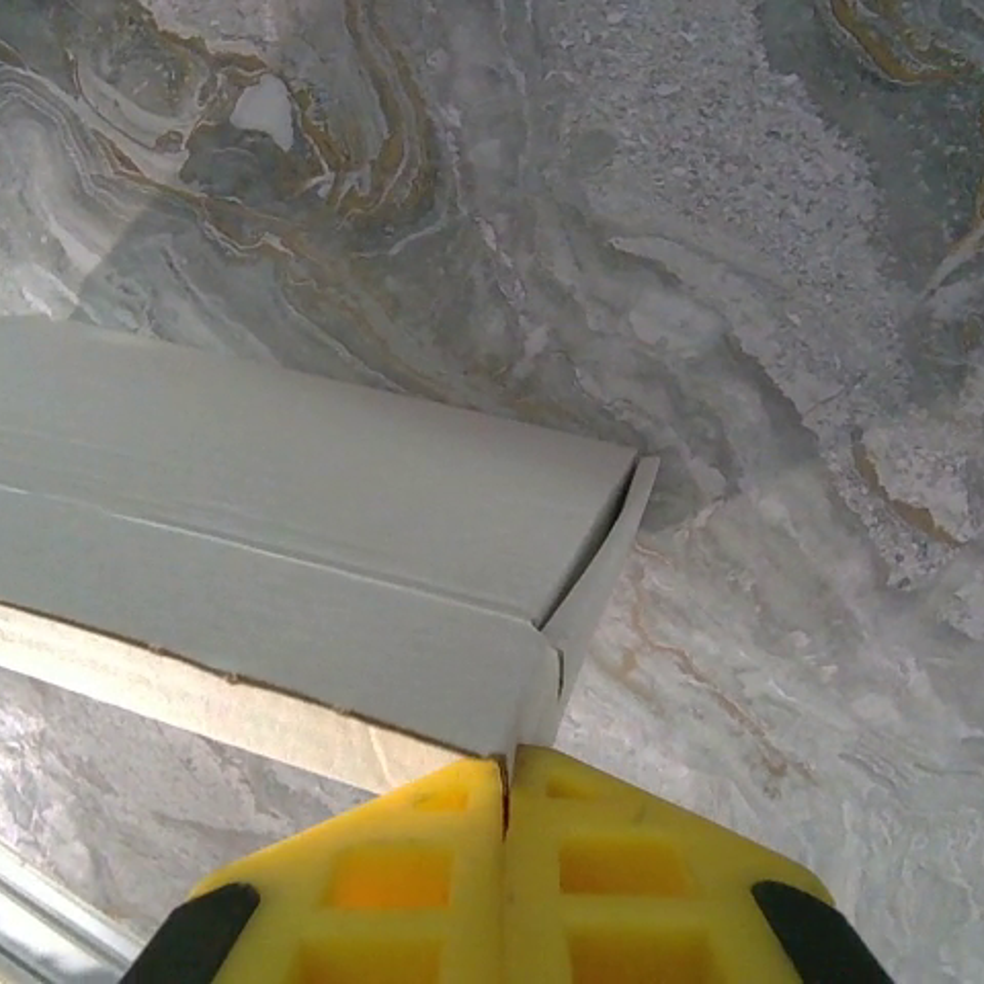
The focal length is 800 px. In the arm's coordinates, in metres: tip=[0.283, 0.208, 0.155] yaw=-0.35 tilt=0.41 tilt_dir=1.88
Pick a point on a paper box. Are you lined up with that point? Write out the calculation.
Paper box: pixel (349, 583)
Where the gripper would land: (627, 555)
Error right in the picture ~ -0.027 m
Error up in the picture ~ 0.021 m, ignoring height (the point only appears below the landing spot because of the viewpoint)
Picture right, in the arm's axes = (cos(yaw), sin(yaw)) = (cos(-0.35), sin(-0.35)) = (0.939, -0.343)
Picture up, in the arm's axes = (-sin(yaw), cos(yaw)) = (0.343, 0.939)
Move = error right * picture right + error up * picture up = -0.027 * (0.939, -0.343) + 0.021 * (0.343, 0.939) = (-0.018, 0.029) m
New position = tip + move = (0.283, 0.208) + (-0.018, 0.029) = (0.265, 0.237) m
Length of the move = sqrt((-0.018)**2 + 0.029**2) = 0.034 m
Lined up (within 0.02 m)? 0.034 >= 0.02, so no
